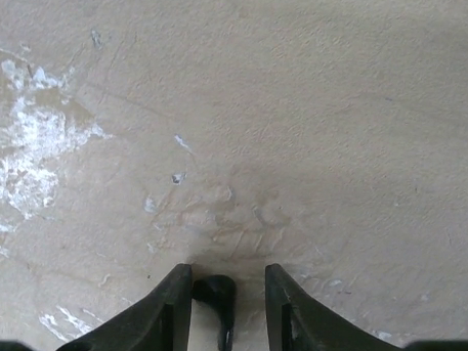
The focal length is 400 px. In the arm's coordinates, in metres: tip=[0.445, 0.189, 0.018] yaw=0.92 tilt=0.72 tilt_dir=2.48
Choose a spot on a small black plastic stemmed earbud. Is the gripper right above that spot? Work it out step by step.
Small black plastic stemmed earbud: pixel (215, 291)
Spot straight below the gripper: (229, 269)
Error right in the picture ≈ -0.005 m
Error up in the picture ≈ -0.009 m
Picture right, in the arm's axes = (cos(yaw), sin(yaw)) = (cos(0.92), sin(0.92)) = (0.606, 0.796)
Picture up, in the arm's axes = (-sin(yaw), cos(yaw)) = (-0.796, 0.606)
Move = error right * picture right + error up * picture up = -0.005 * (0.606, 0.796) + (-0.009) * (-0.796, 0.606) = (0.004, -0.009) m
Goal = tip + move = (0.445, 0.189) + (0.004, -0.009) = (0.449, 0.180) m
Length of the move = sqrt(0.004^2 + (-0.009)^2) = 0.010 m
Lined up (within 0.02 m)? 0.010 < 0.02, so yes
